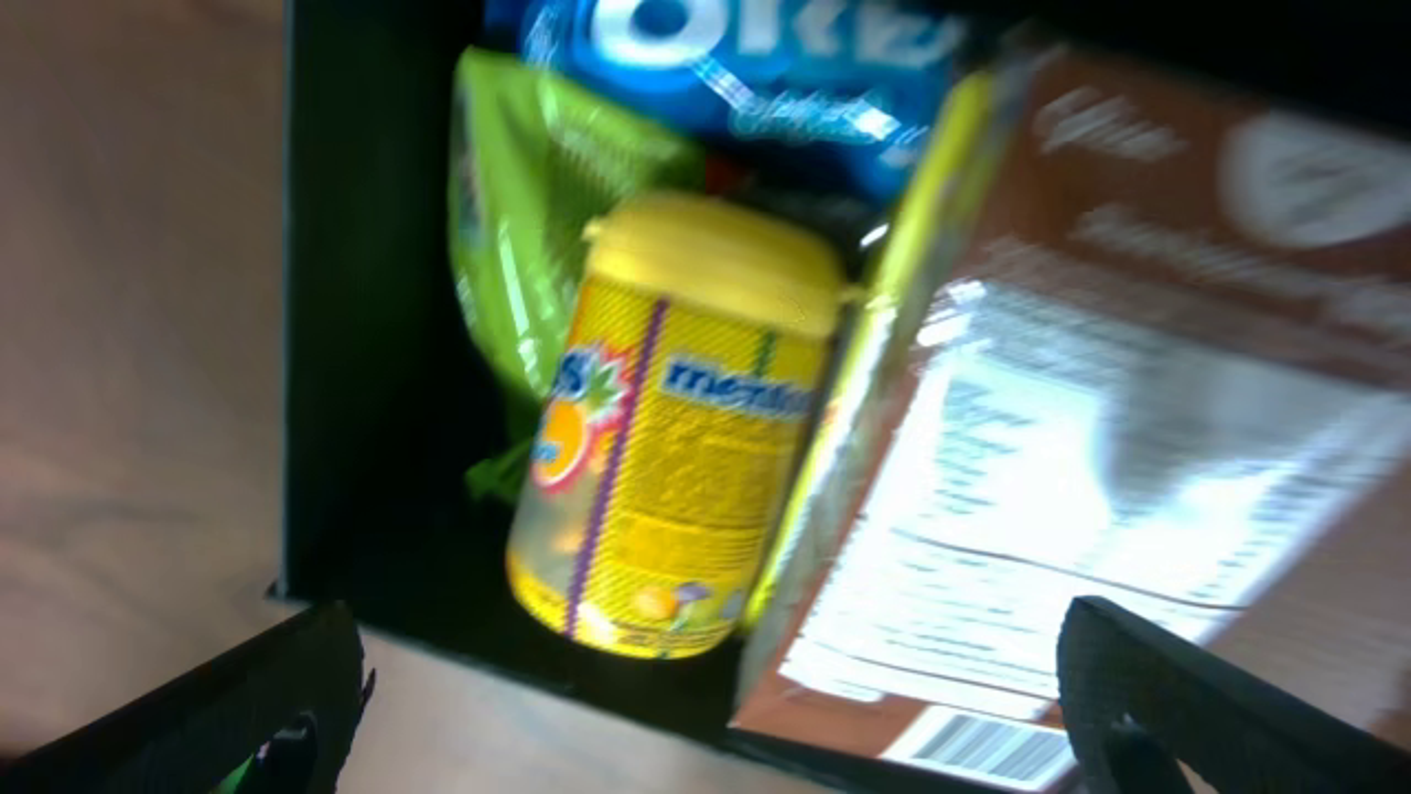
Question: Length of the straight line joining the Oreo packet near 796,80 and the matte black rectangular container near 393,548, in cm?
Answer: 15 centimetres

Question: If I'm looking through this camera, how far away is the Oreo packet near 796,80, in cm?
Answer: 14 centimetres

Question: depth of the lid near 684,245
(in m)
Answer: 0.13 metres

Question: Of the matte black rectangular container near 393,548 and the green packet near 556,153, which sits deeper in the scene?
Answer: the matte black rectangular container

